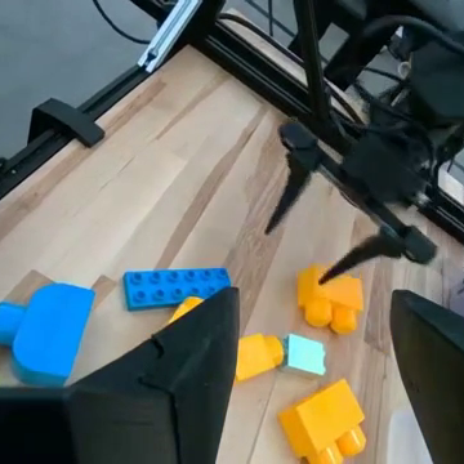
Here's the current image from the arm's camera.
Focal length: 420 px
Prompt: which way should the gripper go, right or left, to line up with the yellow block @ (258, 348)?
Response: Left

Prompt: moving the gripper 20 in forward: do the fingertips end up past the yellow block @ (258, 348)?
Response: Yes

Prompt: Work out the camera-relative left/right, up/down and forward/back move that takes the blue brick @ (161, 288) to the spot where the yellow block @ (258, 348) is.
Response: Right: 3.2 in, down: 2.0 in, back: 0.2 in

